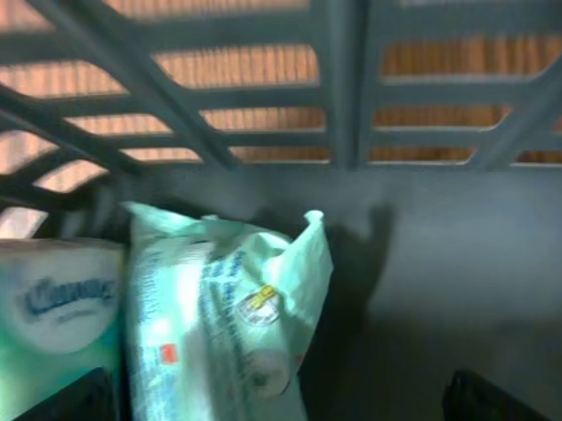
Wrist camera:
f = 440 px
end effector aim correction toward the thin teal packet seen at (227, 287): Left 1 centimetre, up 2 centimetres
